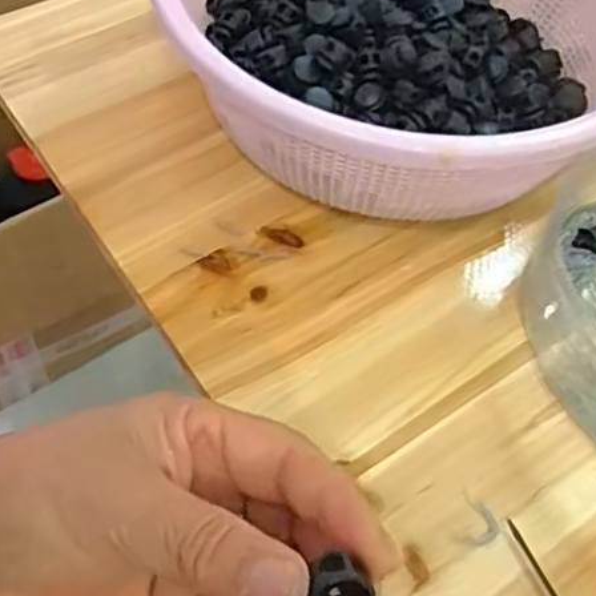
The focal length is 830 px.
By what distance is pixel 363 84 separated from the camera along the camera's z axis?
0.434 m

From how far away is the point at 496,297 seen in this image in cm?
43.9

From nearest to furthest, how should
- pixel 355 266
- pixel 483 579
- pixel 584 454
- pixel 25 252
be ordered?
1. pixel 483 579
2. pixel 584 454
3. pixel 355 266
4. pixel 25 252

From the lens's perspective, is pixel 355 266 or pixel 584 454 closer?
pixel 584 454

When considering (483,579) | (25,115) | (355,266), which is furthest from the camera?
(25,115)

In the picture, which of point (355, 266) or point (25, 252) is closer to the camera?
point (355, 266)

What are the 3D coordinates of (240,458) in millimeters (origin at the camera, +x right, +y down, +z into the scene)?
(-17, 47, 246)

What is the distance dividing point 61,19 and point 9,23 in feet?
0.111

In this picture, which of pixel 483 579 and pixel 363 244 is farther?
pixel 363 244

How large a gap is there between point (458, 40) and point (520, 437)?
226 millimetres

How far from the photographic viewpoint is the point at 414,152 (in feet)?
1.182

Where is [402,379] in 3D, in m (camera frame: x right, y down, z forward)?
(0.051, 0.040, 0.410)

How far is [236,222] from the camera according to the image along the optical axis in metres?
0.454

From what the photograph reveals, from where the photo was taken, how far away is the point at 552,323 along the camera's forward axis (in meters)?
0.433

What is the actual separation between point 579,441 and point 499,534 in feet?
0.210

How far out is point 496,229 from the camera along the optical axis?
1.524ft

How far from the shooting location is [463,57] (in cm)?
46.8

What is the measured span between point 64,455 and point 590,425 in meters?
0.269

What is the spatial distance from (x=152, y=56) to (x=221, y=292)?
0.191m

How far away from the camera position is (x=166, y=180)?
1.534 feet

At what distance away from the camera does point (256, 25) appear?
0.473 m

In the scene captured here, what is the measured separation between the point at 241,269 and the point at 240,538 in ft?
0.754

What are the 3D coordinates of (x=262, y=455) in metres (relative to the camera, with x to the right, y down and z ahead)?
(-0.010, 0.046, 0.244)
